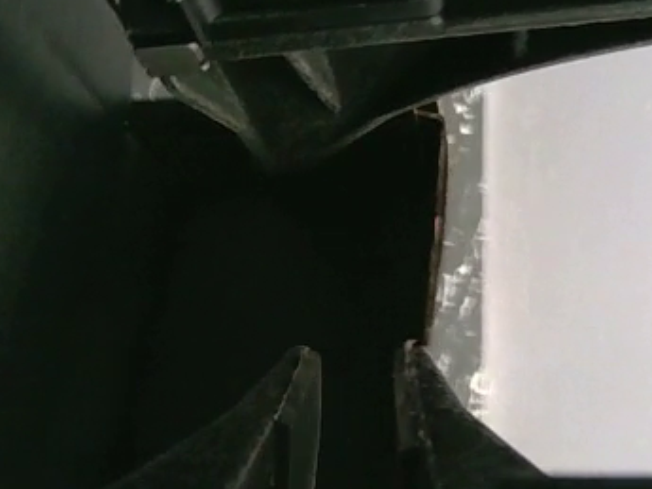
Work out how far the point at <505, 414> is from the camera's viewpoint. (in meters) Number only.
0.751
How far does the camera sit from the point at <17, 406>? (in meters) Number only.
0.183
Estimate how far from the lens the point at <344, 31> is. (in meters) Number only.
0.124
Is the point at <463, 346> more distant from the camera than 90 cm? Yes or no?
No.
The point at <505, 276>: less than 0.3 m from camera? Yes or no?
No.
